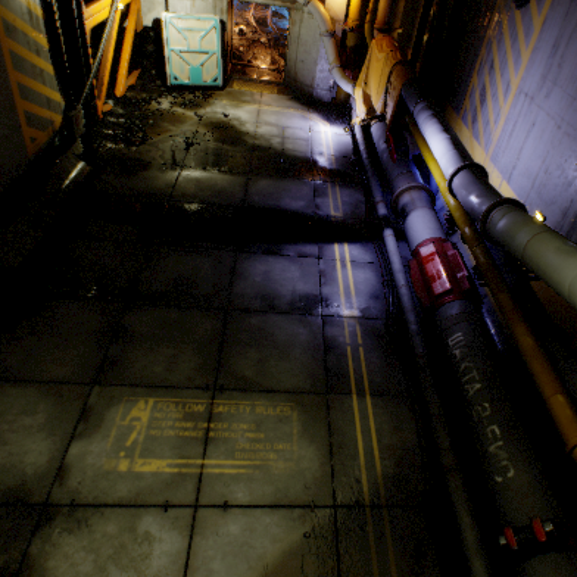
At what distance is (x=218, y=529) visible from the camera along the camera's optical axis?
5163mm

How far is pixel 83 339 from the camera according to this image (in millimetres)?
6878

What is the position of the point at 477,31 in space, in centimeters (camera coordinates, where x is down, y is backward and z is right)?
(-536, -912, 396)

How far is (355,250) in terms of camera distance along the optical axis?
9052 millimetres

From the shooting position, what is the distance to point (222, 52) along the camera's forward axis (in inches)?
587

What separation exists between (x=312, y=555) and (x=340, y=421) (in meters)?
1.61

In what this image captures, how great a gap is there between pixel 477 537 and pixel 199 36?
14.2 metres

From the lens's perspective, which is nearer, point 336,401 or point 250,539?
point 250,539

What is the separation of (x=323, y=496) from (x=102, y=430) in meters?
2.68

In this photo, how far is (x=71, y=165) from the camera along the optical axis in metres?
10.0

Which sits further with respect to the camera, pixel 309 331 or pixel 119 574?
pixel 309 331

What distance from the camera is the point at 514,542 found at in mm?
4415

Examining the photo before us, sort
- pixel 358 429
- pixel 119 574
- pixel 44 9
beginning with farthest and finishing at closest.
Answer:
1. pixel 44 9
2. pixel 358 429
3. pixel 119 574

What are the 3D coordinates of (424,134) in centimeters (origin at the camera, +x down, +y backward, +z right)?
(-290, -845, 258)

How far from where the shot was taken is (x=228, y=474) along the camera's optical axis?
560cm

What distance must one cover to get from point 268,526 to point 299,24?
1395 centimetres

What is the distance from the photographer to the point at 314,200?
1031cm

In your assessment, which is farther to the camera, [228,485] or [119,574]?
[228,485]

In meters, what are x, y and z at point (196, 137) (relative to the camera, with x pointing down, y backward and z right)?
(-3.87, -12.03, -2.28)

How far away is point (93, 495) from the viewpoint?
534cm

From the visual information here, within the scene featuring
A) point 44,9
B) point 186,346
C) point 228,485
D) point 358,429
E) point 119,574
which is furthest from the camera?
point 44,9

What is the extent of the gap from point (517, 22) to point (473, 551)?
8039mm

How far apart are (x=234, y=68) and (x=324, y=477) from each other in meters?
14.8
